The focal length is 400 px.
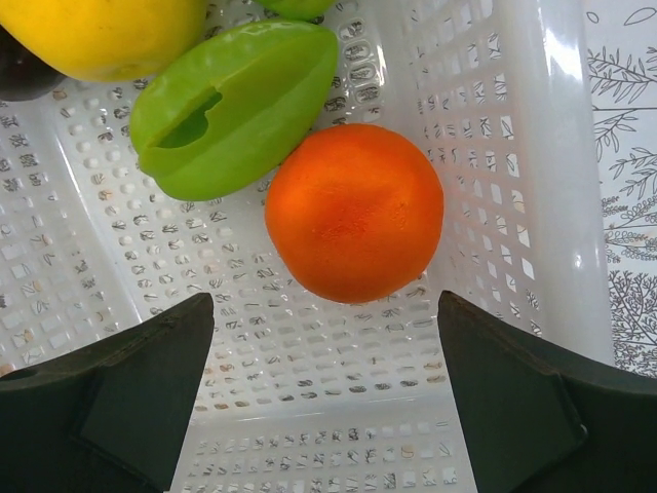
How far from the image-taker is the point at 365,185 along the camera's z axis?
14.3 cm

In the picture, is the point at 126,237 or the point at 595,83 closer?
the point at 595,83

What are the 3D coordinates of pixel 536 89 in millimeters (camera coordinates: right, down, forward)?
(50, -39, 96)

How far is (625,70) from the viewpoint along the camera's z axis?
171 mm

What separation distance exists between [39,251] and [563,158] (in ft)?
0.772

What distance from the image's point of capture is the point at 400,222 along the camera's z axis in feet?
0.479

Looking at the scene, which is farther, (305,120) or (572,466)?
(305,120)

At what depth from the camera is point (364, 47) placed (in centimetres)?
18.0

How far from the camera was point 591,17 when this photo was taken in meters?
0.166

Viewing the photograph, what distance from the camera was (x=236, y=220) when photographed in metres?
0.220

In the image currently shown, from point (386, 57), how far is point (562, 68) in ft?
0.346

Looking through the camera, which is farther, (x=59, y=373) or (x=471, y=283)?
(x=471, y=283)

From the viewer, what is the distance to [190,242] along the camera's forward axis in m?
0.229

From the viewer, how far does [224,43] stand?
142mm

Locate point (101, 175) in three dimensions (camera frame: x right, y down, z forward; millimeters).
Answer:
(-127, -42, 224)

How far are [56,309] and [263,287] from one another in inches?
4.27

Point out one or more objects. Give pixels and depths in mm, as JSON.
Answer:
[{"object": "orange ball", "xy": [354, 211], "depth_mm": 145}]

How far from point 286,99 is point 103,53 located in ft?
0.214
